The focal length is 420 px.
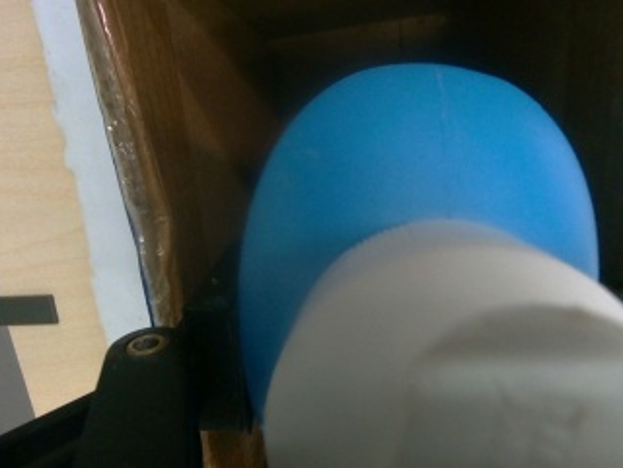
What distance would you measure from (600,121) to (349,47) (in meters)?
0.163

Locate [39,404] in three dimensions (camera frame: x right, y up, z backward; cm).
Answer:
(-18.7, -11.8, -30.3)

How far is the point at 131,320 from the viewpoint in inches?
10.74

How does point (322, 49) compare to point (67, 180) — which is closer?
point (322, 49)

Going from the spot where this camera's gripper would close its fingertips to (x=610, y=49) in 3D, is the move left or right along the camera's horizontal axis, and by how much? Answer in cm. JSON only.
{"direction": "right", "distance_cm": 3.9}

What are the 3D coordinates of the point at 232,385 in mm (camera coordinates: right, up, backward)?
(-16, -30, -86)

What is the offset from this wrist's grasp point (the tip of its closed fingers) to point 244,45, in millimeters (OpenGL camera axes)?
(-44, 78, -51)

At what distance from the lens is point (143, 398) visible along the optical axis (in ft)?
0.221

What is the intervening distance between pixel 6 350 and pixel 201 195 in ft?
0.901

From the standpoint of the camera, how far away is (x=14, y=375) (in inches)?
11.82

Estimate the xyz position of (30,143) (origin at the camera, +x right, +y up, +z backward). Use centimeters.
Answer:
(-16.4, 5.3, -25.8)

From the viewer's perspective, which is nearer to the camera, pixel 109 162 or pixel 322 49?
pixel 322 49

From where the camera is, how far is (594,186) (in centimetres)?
7.9

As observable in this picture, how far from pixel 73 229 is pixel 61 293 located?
0.045 metres

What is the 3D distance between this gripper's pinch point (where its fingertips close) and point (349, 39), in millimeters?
152

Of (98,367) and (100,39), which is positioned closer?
(100,39)

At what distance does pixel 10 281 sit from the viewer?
0.282 meters

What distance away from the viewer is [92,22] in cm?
7.3

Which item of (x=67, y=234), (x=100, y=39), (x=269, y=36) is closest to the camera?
(x=100, y=39)

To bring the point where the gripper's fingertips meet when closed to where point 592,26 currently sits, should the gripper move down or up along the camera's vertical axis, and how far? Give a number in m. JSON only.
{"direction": "up", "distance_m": 0.051}

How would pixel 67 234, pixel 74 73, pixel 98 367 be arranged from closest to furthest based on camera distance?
pixel 74 73
pixel 67 234
pixel 98 367

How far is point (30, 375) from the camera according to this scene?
29.8cm

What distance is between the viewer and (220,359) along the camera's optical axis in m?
0.085

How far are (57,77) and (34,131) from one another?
36 millimetres

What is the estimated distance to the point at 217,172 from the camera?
118 millimetres
